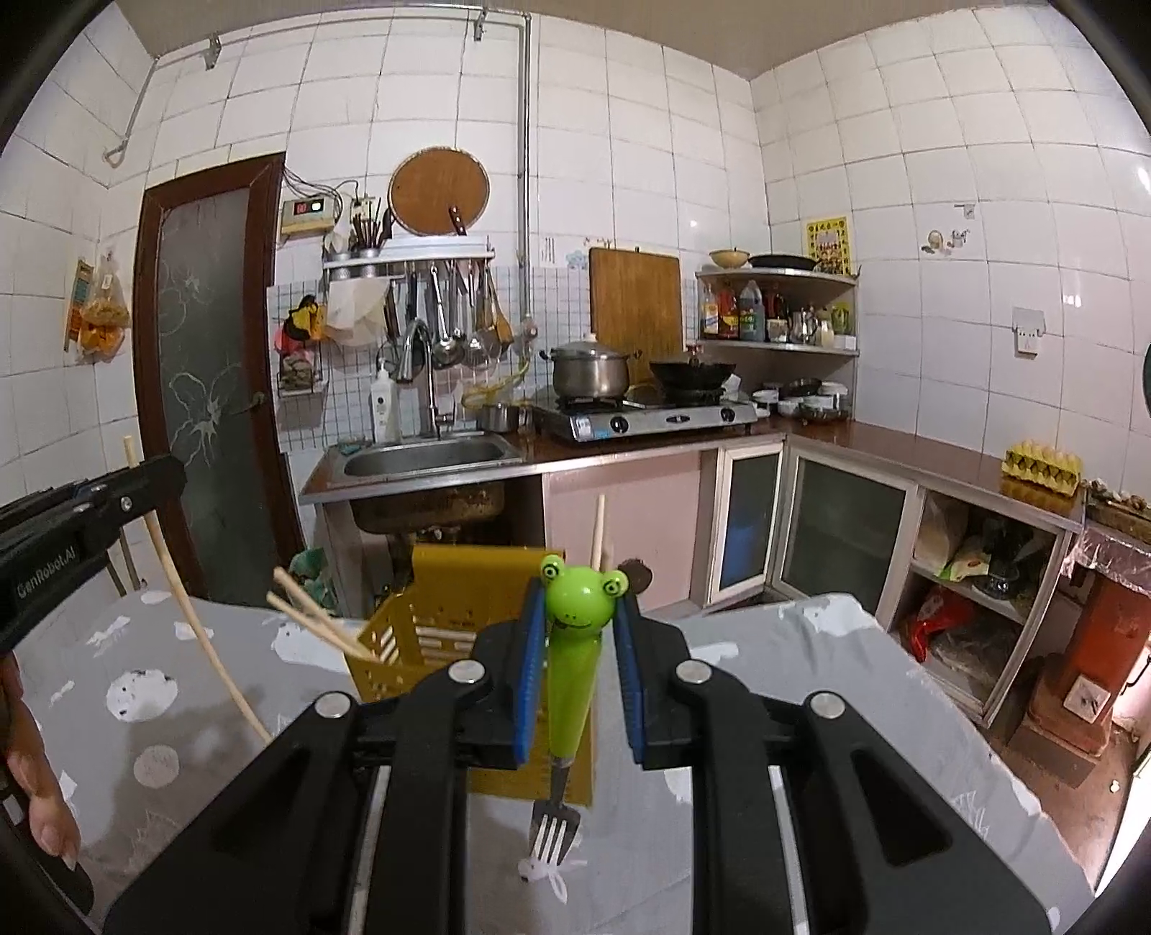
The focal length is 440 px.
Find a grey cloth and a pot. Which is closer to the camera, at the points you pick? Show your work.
Grey cloth: at (817, 657), depth ≈ 36.5 cm
Pot: at (585, 368), depth ≈ 129.7 cm
Compare the depths: 36.5 < 129.7
Closer to the camera: grey cloth
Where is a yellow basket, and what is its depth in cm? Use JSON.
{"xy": [465, 589], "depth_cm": 28.6}
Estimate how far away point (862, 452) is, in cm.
116.3
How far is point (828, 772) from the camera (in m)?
0.047
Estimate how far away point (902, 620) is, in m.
1.129
